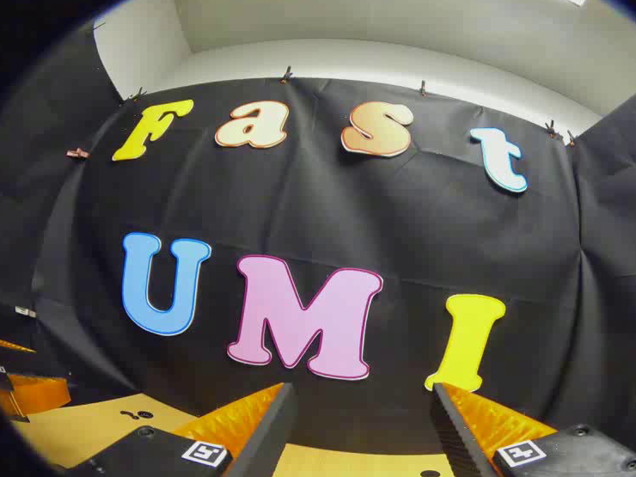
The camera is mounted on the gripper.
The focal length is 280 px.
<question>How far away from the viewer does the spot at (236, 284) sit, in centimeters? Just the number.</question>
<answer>67.0</answer>
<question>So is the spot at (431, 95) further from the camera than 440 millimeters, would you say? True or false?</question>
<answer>true</answer>
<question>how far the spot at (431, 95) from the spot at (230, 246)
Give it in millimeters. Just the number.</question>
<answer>865</answer>
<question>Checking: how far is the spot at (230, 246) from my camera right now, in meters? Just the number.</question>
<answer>0.693</answer>
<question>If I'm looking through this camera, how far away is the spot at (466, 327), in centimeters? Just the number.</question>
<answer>58.5</answer>
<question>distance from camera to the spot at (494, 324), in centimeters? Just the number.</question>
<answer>57.4</answer>
